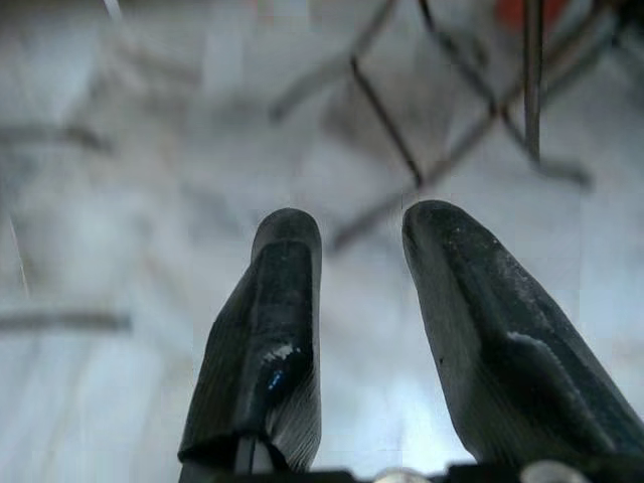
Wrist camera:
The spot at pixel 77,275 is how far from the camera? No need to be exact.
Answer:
Maybe 820mm.
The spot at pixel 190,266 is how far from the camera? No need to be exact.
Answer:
Maybe 818mm.
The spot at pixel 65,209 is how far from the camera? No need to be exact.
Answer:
Maybe 886mm.
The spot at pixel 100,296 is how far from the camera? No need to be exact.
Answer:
Maybe 802mm.
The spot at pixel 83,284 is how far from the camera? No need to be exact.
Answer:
Maybe 812mm.
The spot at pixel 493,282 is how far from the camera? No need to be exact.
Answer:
Maybe 62mm.
